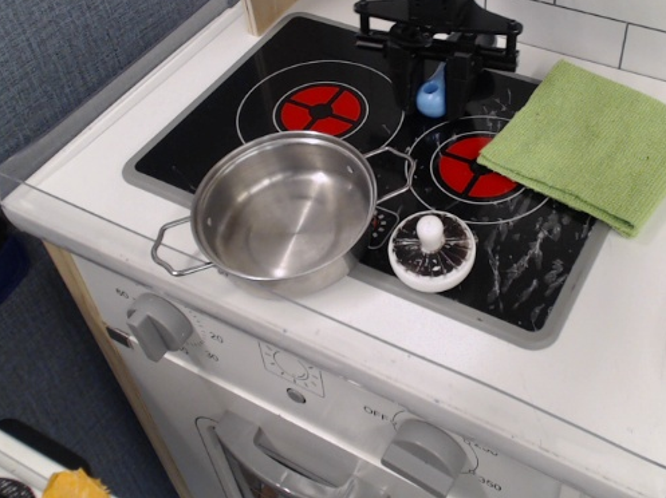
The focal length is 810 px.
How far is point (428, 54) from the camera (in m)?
0.50
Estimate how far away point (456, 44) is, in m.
0.50
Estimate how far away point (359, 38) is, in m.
0.51
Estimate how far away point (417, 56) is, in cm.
50.4
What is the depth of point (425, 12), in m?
0.48
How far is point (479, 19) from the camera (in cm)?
48.3
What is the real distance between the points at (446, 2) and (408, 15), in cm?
3.1
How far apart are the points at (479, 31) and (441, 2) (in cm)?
2.8
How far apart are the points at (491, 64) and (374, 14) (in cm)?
7.7
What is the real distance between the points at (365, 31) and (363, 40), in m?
0.006
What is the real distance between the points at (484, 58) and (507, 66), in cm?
1.5
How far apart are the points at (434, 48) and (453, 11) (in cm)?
3.3
